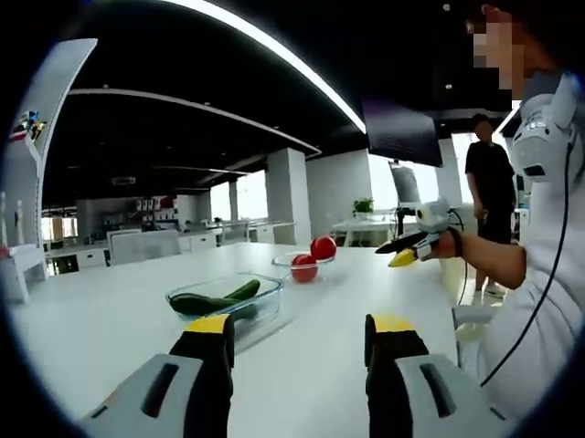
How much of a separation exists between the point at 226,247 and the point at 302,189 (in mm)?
3501

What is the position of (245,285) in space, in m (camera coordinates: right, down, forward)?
(-0.104, 0.124, 0.352)

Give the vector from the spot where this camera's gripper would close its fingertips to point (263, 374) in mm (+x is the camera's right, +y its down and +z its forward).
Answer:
(-38, 125, 43)

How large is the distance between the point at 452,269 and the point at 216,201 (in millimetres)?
7076

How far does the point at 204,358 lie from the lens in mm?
57

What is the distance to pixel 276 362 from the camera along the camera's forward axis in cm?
19.0

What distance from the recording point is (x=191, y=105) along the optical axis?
210.2 centimetres

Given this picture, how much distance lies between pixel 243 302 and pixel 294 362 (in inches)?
4.41

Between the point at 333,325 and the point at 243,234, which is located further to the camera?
the point at 243,234

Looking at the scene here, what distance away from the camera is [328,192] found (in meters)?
5.151

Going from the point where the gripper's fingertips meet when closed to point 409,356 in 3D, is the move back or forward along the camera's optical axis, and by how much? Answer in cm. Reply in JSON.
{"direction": "back", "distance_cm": 6.8}

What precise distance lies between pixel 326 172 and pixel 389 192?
1812 mm

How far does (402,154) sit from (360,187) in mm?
3993

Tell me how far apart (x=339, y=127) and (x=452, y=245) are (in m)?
4.251

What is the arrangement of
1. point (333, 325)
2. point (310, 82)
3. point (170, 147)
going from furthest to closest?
point (170, 147) > point (310, 82) > point (333, 325)

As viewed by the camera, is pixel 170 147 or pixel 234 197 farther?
pixel 234 197

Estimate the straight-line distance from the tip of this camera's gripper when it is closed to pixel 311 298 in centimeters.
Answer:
28.2

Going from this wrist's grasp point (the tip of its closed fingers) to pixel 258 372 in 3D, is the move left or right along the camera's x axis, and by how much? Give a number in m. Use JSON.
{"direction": "left", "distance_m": 0.045}

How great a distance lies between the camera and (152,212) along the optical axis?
526.9 cm

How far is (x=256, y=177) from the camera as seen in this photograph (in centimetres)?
590.3

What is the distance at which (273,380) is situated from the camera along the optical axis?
0.159 metres

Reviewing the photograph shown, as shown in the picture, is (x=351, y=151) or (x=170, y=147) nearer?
(x=170, y=147)

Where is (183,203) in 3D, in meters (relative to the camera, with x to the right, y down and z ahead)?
(-4.229, -0.647, 6.158)

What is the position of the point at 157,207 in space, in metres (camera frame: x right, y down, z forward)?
(-4.925, -0.489, 5.426)

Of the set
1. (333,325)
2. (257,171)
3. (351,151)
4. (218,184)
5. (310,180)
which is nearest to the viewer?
(333,325)

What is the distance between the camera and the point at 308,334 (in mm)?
252

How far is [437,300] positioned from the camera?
0.890 ft
